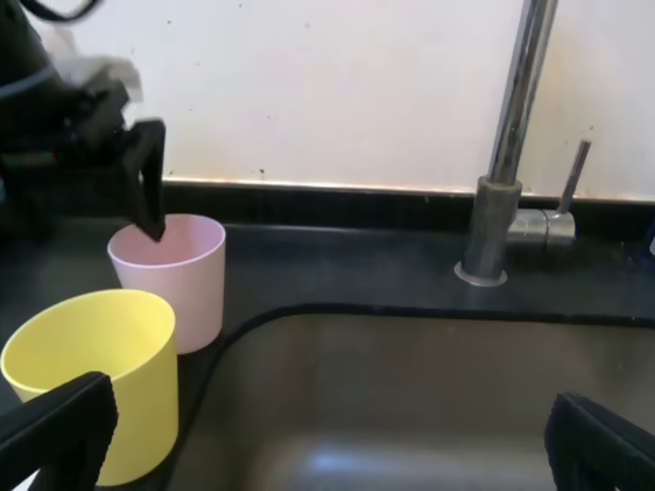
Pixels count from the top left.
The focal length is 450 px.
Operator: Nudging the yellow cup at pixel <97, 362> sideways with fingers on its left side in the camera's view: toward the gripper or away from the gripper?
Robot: Toward the gripper
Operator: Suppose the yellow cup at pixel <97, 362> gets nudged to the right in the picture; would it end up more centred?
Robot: Yes
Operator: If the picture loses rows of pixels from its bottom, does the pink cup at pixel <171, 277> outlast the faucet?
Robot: No
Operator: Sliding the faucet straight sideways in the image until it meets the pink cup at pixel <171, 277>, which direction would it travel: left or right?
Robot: Left
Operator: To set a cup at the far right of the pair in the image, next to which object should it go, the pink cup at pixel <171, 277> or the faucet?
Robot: The faucet
